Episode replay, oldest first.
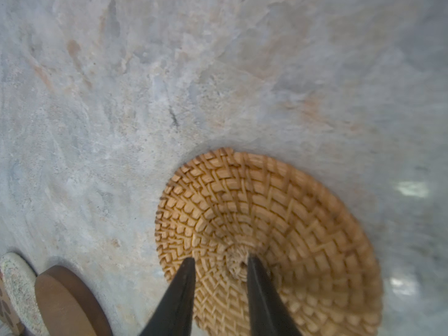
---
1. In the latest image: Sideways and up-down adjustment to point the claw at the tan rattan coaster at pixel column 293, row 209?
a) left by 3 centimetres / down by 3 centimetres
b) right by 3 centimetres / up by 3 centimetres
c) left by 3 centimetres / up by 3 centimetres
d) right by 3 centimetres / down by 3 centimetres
b
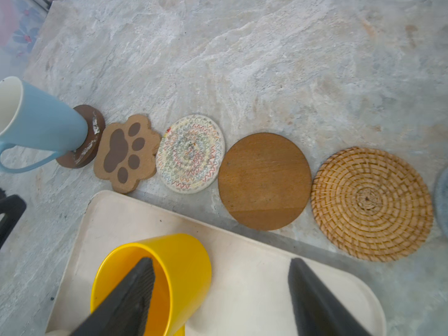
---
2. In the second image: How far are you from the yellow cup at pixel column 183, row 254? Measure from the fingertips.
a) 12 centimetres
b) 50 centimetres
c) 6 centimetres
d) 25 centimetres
a
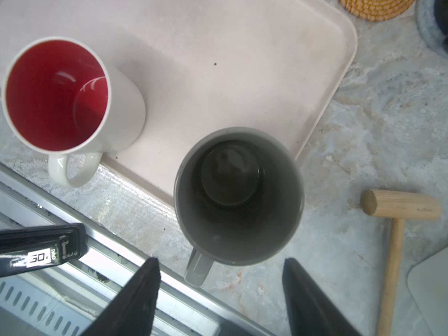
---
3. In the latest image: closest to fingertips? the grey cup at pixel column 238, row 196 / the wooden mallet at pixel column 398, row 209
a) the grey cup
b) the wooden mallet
a
